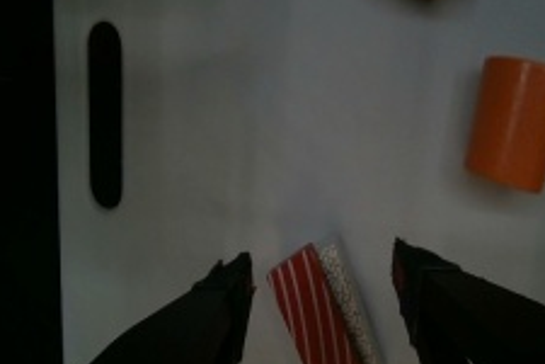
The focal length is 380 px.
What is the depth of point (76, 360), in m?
0.259
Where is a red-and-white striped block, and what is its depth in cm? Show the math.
Pixel: (313, 321)
Edges: (301, 354), (348, 335)
Size in pixels = √((348 − 301)² + (354 − 335)²) = 51 px
Real size ≈ 2.7 cm
Distance from the camera = focal length × real size / size in pixels = 380 × 2.7 / 51 = 20.1 cm
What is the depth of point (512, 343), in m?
0.078
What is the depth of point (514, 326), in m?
0.084
